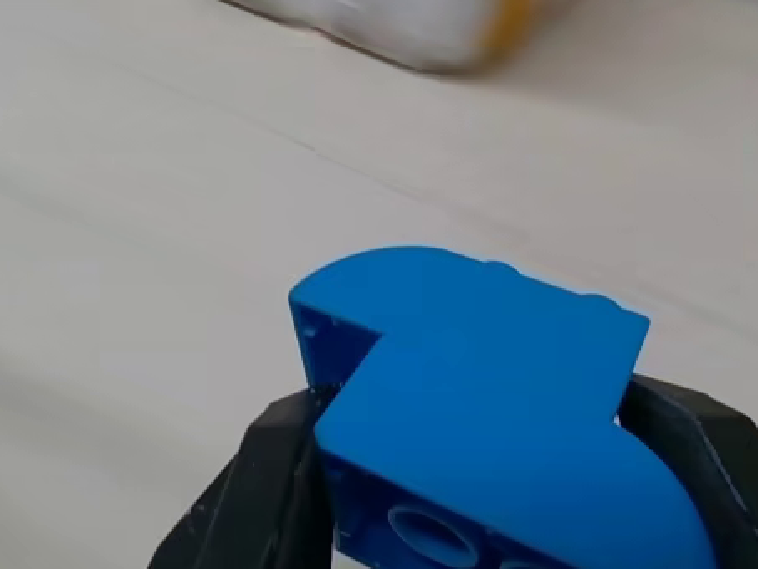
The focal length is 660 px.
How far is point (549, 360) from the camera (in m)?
0.085
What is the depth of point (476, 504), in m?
0.070
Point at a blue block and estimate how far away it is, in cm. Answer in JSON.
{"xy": [491, 484], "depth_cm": 7.1}
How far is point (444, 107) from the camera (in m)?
0.273
